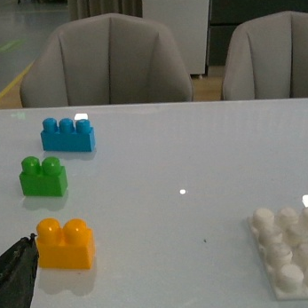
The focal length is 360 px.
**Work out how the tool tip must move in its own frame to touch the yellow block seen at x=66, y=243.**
left by 9.3 centimeters; down by 22.2 centimeters; forward by 22.7 centimeters

